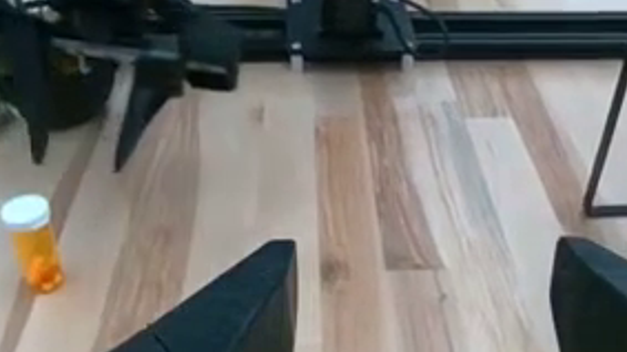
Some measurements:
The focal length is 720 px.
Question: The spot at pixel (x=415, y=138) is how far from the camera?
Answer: The camera is 600 mm from the spot at pixel (x=415, y=138).

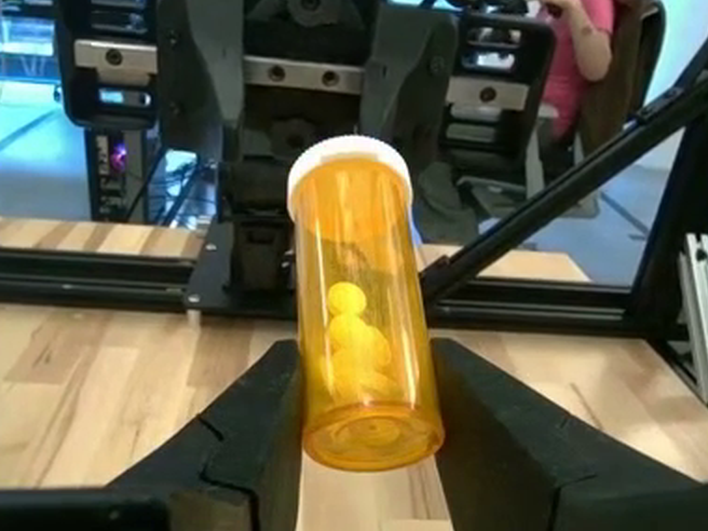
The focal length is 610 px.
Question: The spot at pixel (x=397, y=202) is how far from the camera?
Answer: The camera is 117 mm from the spot at pixel (x=397, y=202).

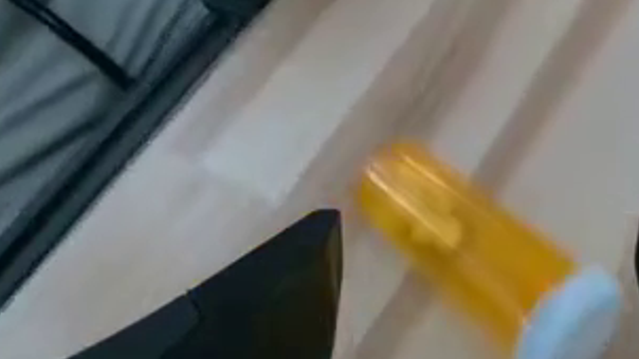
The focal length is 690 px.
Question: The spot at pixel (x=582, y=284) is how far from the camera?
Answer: The camera is 126 mm from the spot at pixel (x=582, y=284).

